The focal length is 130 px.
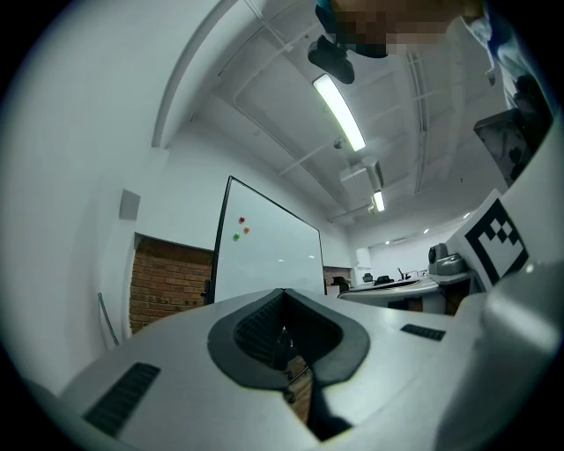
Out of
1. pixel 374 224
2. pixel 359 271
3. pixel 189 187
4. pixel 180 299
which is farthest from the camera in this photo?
pixel 359 271

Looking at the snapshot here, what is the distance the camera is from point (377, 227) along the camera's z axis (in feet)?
13.95

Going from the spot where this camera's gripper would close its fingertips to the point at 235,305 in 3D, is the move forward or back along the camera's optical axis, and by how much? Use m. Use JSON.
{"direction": "back", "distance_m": 0.038}

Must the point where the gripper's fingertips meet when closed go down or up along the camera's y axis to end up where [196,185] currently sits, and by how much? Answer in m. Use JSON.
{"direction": "up", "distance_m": 0.470}

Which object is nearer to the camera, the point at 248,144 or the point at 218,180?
the point at 218,180

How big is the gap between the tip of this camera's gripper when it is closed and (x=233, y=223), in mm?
610

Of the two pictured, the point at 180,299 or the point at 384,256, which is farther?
the point at 384,256

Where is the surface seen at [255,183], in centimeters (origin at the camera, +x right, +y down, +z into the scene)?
(-40.7, -61.4, 190.7)

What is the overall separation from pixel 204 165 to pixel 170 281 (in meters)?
1.27

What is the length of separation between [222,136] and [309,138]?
137.5 cm

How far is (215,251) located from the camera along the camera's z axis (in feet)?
1.77

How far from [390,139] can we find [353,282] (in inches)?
182.22

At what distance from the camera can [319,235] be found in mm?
1544

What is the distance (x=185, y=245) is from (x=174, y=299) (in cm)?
50.5

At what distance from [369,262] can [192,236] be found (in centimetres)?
601.1

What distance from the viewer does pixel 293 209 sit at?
2539 mm

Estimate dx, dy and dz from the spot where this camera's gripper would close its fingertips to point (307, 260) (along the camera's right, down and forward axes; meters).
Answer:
(0.224, 0.270, 1.065)

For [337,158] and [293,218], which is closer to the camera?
[293,218]

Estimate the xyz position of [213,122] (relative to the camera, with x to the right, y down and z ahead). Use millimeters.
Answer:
(-975, -1451, 1489)

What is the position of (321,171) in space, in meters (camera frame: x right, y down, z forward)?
(0.826, -1.145, 2.665)

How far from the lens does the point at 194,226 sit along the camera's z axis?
3.708 feet

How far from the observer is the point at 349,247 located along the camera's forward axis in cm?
484.5

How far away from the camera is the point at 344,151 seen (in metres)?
2.19

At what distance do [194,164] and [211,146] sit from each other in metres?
0.42

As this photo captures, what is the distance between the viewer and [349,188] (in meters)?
2.44

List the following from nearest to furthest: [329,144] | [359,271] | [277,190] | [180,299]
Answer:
[180,299] → [329,144] → [277,190] → [359,271]

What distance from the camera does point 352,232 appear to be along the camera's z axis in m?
4.89
